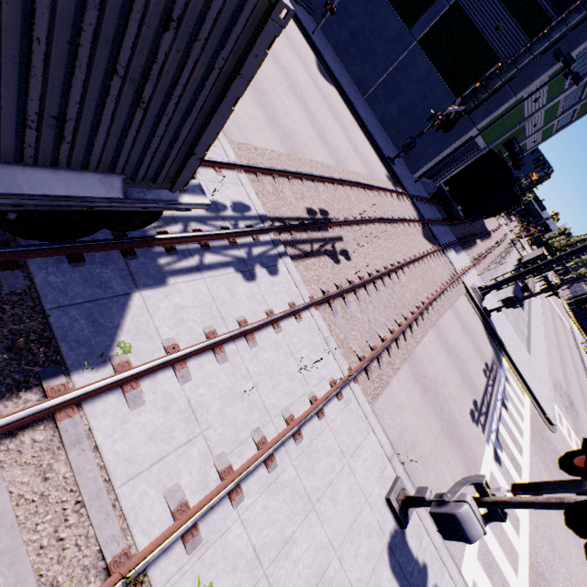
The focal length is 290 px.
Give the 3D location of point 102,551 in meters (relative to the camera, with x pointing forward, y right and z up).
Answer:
(3.28, -2.14, -2.88)

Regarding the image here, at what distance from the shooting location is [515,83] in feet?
61.8

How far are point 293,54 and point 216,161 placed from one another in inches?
608

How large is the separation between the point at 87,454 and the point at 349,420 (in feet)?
16.5

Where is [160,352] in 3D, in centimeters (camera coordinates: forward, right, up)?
(468, -211, -94)

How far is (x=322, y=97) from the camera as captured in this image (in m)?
17.9

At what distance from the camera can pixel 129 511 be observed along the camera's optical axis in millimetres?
3592

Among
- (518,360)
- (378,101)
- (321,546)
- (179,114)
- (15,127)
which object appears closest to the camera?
(15,127)

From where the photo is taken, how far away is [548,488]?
197 inches

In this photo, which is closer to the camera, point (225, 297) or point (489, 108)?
point (225, 297)

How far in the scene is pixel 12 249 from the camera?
3832 mm

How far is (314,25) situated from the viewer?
25125 millimetres

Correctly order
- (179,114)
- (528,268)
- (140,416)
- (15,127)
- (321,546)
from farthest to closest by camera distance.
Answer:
(528,268), (321,546), (140,416), (179,114), (15,127)

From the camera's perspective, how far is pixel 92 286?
445 centimetres

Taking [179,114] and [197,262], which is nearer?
[179,114]

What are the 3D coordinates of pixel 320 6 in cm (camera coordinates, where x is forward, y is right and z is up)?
(2561, 236, 2501)

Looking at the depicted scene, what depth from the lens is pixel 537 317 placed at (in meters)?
33.5

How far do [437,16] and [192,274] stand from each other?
2702 centimetres

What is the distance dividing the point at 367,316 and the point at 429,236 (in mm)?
12673

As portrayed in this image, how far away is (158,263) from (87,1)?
374 cm

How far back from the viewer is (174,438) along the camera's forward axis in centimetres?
426

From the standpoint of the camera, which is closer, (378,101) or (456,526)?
(456,526)

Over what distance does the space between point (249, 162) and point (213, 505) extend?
8.42 meters
